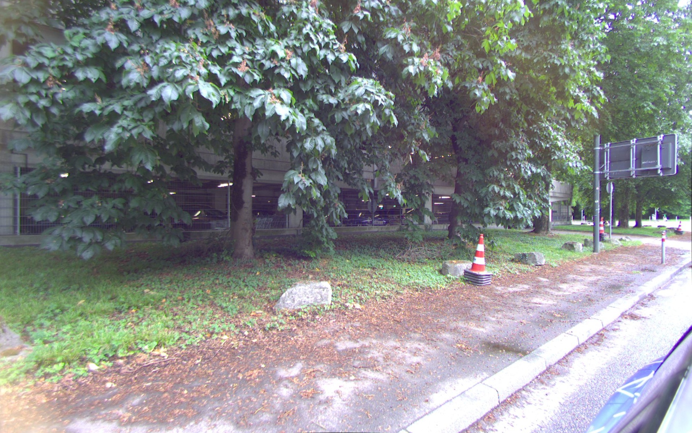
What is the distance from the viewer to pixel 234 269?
6.21 metres

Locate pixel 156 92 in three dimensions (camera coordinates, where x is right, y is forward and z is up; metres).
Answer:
(-1.40, 2.71, 0.88)

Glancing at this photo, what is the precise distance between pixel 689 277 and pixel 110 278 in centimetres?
1225

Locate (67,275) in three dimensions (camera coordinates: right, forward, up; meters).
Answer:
(-3.99, 5.22, -0.89)

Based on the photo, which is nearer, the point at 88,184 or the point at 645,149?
the point at 88,184

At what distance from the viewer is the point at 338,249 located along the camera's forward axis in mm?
9642

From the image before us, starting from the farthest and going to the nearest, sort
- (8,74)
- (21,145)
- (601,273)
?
(601,273)
(21,145)
(8,74)

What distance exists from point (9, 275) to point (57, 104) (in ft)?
8.68

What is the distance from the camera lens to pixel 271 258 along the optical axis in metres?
7.36

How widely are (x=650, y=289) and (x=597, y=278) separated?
975 millimetres

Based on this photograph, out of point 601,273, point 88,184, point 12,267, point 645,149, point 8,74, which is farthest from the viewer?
point 645,149

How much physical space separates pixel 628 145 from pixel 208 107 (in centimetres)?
1503

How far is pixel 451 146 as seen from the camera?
12.4 meters

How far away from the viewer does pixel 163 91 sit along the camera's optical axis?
2.73 m

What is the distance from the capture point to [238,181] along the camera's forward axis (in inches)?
279

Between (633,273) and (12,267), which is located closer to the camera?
(12,267)

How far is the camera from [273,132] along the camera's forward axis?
11.2 feet

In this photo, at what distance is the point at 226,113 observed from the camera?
3462 millimetres

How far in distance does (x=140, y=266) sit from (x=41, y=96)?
10.7ft

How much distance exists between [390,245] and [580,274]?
4630 mm

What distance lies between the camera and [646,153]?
482 inches

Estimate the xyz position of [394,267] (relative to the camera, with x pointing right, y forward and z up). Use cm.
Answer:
(111, 754, -113)

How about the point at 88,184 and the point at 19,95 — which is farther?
the point at 88,184
